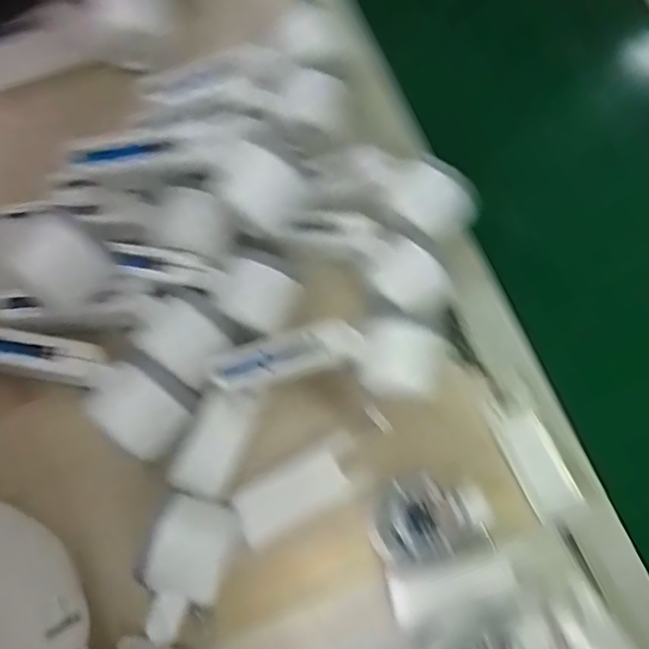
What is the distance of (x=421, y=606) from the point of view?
0.39m

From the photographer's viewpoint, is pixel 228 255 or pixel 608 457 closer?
pixel 228 255

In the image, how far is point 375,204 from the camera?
42.8cm

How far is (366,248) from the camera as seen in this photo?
16.53 inches

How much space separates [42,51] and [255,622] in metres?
0.46

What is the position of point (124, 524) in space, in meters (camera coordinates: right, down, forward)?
(-0.141, 0.142, 0.397)

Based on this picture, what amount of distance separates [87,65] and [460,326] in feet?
1.21

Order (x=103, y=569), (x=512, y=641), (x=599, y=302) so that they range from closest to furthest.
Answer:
(x=512, y=641)
(x=103, y=569)
(x=599, y=302)

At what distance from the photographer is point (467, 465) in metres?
0.41

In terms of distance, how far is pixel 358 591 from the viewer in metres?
0.39

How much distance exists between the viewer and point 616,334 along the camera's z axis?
60.3 centimetres

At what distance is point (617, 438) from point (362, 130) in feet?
1.40

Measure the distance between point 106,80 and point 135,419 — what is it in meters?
0.29

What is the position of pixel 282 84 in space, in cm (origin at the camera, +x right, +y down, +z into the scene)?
(-3.3, -18.7, 43.8)

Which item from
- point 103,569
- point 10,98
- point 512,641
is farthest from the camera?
point 10,98

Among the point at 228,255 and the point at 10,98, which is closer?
the point at 228,255

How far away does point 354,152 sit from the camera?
1.387 feet

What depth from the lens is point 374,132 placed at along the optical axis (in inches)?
18.55

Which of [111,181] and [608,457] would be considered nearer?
[111,181]

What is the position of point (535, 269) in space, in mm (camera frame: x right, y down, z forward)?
(228, -59, 606)

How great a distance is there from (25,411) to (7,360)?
48mm

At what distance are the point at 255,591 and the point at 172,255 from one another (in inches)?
9.58

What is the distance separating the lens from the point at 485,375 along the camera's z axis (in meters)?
0.44
